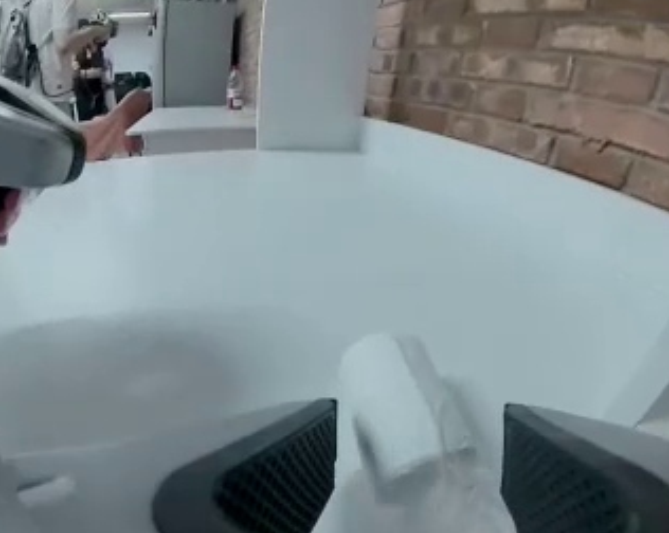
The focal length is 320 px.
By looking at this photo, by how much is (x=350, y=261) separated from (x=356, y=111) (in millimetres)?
554

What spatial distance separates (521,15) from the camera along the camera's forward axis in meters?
0.362

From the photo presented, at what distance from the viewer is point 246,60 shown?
78.23 inches

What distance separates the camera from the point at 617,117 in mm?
280

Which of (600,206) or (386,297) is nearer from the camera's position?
(386,297)

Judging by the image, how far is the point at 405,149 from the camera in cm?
57.2

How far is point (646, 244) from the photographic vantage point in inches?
8.88

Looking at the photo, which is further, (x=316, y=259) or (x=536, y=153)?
(x=536, y=153)

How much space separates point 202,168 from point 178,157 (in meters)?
0.109

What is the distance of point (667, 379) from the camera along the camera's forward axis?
8.4 cm

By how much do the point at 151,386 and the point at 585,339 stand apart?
0.850ft

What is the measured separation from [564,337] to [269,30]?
690 millimetres

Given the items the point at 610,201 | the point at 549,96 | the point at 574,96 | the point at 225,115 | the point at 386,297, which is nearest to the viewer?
the point at 386,297

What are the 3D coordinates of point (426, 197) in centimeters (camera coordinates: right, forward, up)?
(12.9, 43.8, 10.0)

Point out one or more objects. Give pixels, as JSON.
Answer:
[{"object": "small clear vial", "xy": [394, 415]}]

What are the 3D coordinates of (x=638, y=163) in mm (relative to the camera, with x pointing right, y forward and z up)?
(369, 270, 132)

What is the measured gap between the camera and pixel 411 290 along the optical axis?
22.7 cm

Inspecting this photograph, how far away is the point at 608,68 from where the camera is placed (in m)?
0.271
